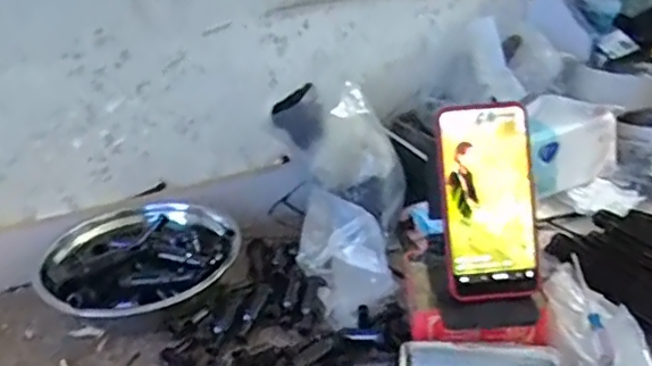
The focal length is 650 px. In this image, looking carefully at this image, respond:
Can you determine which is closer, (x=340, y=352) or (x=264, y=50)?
(x=340, y=352)

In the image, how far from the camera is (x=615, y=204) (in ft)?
2.502

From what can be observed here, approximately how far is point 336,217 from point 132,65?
0.293 meters

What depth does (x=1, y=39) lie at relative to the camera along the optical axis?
0.676m

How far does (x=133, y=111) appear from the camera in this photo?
770mm

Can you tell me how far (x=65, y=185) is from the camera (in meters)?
0.765

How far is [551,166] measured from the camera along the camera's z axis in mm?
764

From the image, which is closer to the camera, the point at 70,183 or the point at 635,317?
the point at 635,317

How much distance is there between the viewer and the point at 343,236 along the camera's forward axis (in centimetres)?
69.4

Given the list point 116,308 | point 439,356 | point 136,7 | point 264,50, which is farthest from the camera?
point 264,50

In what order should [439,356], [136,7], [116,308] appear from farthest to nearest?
[136,7] → [116,308] → [439,356]

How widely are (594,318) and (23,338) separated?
1.778 feet

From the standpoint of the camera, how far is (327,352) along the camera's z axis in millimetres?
562

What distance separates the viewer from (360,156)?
2.452ft

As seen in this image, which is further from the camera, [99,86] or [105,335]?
[99,86]

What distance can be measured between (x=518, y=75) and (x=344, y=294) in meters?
0.373

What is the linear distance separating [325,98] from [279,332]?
0.356 meters

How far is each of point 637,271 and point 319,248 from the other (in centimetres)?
31.2

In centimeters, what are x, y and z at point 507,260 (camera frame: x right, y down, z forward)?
(15.4, 6.6, 55.5)

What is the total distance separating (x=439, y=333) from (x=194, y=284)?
0.758ft

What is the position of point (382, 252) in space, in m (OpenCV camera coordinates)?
(0.058, 0.072, 0.675)

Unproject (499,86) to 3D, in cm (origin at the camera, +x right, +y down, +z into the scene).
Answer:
(21.9, -12.1, 82.4)

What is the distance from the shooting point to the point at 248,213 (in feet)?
2.810
